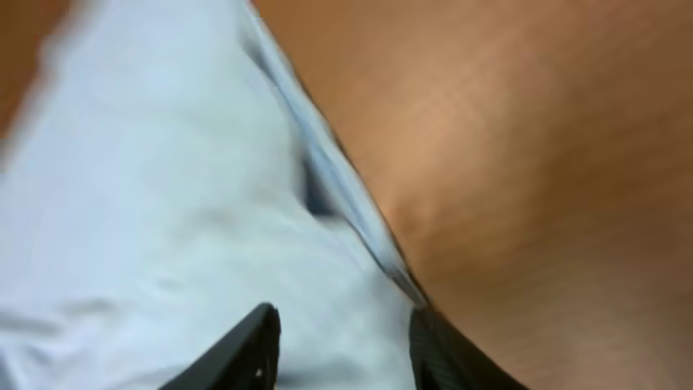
(1) How far is the pale cloth @ (141, 195) from where the picture was taken, in centimeters? Round it. Digits only.
Solution: 23
(2) The spot at (66, 220) is how far from the pale cloth @ (141, 195), in centimeters? Round it. Digits only.
Solution: 9
(3) Is the separation between the spot at (486, 254) and the camera under 6.4 centimetres? True or false?
Solution: False.
(4) Depth comparison between the spot at (658, 147) and the spot at (421, 38): which is farther?
Solution: spot at (421, 38)
